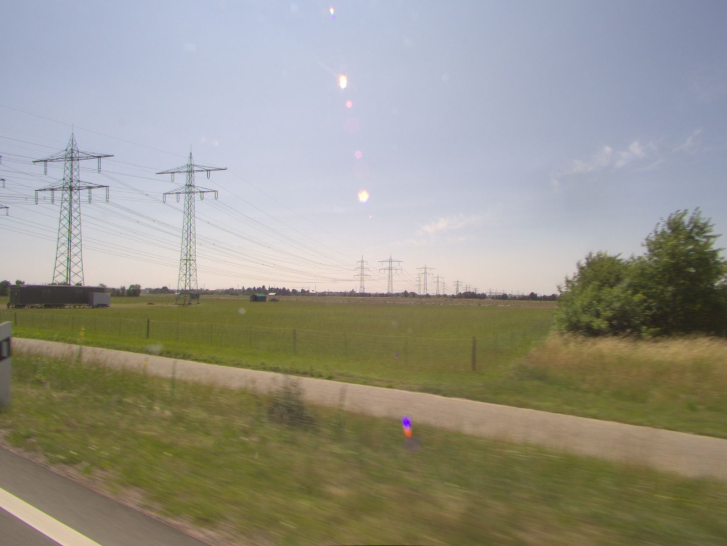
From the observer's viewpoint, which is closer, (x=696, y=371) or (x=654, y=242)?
(x=696, y=371)

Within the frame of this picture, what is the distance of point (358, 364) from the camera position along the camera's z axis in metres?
16.1

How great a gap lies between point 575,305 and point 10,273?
20.6 meters

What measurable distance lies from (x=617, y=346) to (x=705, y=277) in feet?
23.0

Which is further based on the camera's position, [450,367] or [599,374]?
[450,367]

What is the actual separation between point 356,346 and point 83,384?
13685 millimetres

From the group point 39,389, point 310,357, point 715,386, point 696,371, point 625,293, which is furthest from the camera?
point 625,293

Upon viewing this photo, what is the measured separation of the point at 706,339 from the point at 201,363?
20250mm

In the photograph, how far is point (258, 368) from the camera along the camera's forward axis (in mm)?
15563

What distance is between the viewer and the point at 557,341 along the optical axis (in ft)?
56.1

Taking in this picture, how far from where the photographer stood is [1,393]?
5.66 meters

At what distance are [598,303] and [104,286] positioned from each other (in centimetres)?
7865

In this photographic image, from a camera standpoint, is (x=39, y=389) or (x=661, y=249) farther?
(x=661, y=249)

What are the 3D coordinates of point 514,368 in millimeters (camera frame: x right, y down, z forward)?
(4968, 3035, 14494)

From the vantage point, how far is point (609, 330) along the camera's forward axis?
713 inches

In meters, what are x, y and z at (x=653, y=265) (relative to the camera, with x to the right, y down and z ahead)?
(13.73, -0.31, 20.63)

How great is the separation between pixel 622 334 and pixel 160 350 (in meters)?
19.7

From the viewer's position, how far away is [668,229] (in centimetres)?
2146

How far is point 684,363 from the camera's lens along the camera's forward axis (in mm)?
13863

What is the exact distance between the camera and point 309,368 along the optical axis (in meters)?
15.0

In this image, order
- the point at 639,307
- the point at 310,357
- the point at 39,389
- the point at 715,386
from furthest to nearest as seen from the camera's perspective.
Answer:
the point at 639,307
the point at 310,357
the point at 715,386
the point at 39,389

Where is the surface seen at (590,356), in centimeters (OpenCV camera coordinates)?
(813, 289, 1563)

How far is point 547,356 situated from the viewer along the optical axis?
45.6ft
